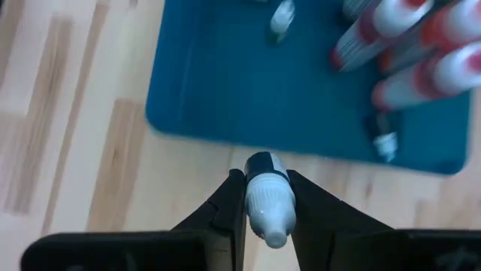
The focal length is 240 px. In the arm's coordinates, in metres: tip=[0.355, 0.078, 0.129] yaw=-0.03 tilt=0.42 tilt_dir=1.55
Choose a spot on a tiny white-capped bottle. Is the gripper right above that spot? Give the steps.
Tiny white-capped bottle: at (269, 194)
Where the gripper would land: (264, 178)
Offset right in the picture: about -0.002 m
Offset up in the picture: about -0.002 m
Picture right, in the arm's axes = (cos(yaw), sin(yaw)) = (cos(-0.03), sin(-0.03)) = (1.000, -0.030)
Picture up, in the arm's axes = (-sin(yaw), cos(yaw)) = (0.030, 1.000)
Move = offset right * picture right + offset up * picture up = -0.002 * (1.000, -0.030) + (-0.002) * (0.030, 1.000) = (-0.002, -0.002) m
New position = tip + move = (0.355, 0.078) + (-0.002, -0.002) = (0.353, 0.076) m
Distance to move = sqrt((-0.002)^2 + (-0.002)^2) = 0.003 m
Lined up (within 0.02 m)? 0.003 < 0.02, so yes
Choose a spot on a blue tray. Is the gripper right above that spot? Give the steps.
Blue tray: at (241, 92)
Where the gripper would land: (264, 178)
Offset right in the picture: about -0.011 m
Offset up in the picture: about 0.074 m
Picture right, in the arm's axes = (cos(yaw), sin(yaw)) = (cos(-0.03), sin(-0.03)) = (1.000, -0.030)
Picture up, in the arm's axes = (-sin(yaw), cos(yaw)) = (0.030, 1.000)
Move = offset right * picture right + offset up * picture up = -0.011 * (1.000, -0.030) + 0.074 * (0.030, 1.000) = (-0.009, 0.074) m
New position = tip + move = (0.355, 0.078) + (-0.009, 0.074) = (0.346, 0.152) m
Distance to move = sqrt((-0.009)^2 + 0.074^2) = 0.075 m
Lined up (within 0.02 m)? 0.075 >= 0.02, so no
